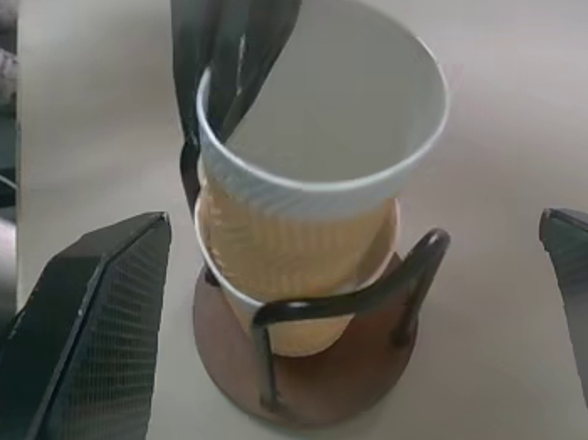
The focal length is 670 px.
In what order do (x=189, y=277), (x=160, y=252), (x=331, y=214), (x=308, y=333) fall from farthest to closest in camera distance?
1. (x=189, y=277)
2. (x=308, y=333)
3. (x=331, y=214)
4. (x=160, y=252)

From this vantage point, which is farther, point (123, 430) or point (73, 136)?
point (73, 136)

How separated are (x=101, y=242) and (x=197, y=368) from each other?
0.223 metres

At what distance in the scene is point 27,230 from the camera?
1.081 feet

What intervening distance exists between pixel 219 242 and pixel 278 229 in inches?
1.28

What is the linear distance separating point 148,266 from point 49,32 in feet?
1.093

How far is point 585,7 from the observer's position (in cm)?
40.4

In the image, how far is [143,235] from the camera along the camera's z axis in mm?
91

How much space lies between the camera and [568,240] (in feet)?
0.313

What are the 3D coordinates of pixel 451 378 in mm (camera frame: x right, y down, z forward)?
(69, 69, 298)

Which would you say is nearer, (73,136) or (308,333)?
(308,333)

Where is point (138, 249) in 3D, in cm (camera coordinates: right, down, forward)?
(-2.0, 0.4, 8.8)

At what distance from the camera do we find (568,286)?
0.096m

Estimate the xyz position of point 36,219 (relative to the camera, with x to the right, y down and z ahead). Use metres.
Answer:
(-0.128, -0.001, 0.332)

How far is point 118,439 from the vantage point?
78 mm

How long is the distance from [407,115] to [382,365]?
0.459 feet

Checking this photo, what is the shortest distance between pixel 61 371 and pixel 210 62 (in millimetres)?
115

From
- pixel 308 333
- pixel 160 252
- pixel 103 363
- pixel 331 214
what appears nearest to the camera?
pixel 103 363

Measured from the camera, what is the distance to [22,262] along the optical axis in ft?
1.060

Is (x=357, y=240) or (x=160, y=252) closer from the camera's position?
(x=160, y=252)

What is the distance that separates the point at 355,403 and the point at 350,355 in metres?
0.020

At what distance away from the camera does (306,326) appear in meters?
0.245

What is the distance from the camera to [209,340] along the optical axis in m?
0.298
